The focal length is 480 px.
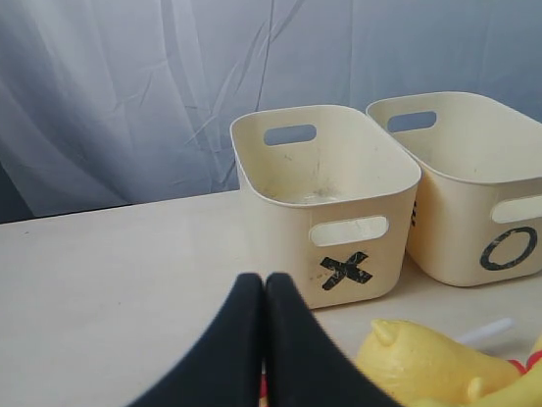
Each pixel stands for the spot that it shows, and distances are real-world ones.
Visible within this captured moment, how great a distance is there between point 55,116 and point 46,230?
0.262 m

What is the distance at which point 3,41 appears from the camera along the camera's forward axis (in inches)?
29.73

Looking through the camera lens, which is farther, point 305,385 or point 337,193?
point 337,193

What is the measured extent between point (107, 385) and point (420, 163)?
1.232 feet

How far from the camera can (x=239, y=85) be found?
2.684 ft

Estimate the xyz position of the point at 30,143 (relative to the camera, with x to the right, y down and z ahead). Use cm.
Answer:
(-44.4, -11.1, 88.3)

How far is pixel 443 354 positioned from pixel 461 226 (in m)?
0.201

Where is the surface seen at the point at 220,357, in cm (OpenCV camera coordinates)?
(-0.8, 2.5, 8.0)

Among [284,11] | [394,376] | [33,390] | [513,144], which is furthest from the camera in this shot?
[284,11]

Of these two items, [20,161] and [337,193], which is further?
[20,161]

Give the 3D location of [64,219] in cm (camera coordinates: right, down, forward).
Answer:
(-29.9, 2.2, 69.7)

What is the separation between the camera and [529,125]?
0.594 m

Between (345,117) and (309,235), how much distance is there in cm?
24.5

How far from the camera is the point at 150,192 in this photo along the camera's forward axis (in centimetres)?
92.6

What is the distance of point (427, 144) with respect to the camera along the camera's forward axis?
72.0cm

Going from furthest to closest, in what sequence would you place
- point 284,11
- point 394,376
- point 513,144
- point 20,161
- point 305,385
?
1. point 20,161
2. point 284,11
3. point 513,144
4. point 394,376
5. point 305,385

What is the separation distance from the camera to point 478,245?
51.6 centimetres

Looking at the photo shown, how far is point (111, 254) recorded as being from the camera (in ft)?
2.049

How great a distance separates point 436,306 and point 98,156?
0.645 metres

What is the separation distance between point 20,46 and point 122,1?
18.7 centimetres

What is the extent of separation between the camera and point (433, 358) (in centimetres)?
33.9

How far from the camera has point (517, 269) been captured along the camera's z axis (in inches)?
21.72
